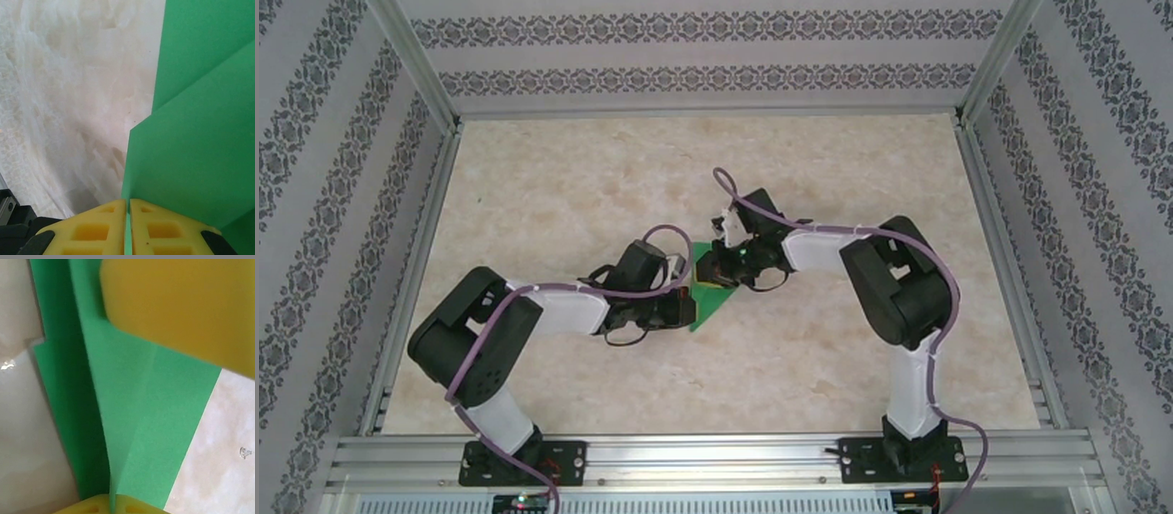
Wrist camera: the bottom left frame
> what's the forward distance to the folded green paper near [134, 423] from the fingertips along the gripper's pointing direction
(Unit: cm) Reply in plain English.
Approximately 1.2 cm.
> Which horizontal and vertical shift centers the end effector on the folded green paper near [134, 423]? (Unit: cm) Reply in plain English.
The move is 0.7 cm right and 2.5 cm up.
